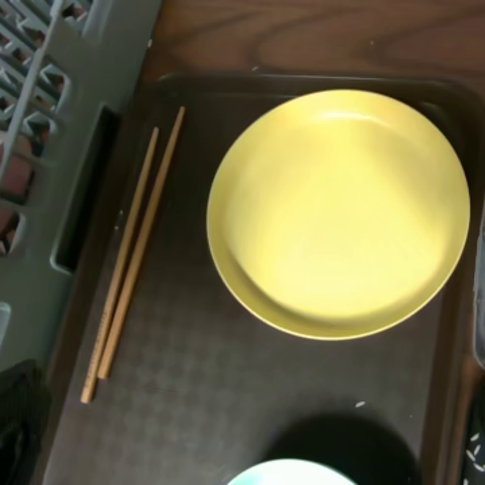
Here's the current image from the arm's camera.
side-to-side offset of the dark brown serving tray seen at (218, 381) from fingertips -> Probably 0.031 meters left.
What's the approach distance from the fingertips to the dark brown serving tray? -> Roughly 0.180 meters ahead of the tips.
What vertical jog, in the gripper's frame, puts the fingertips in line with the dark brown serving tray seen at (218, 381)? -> It's 0.159 meters down in the gripper's frame.
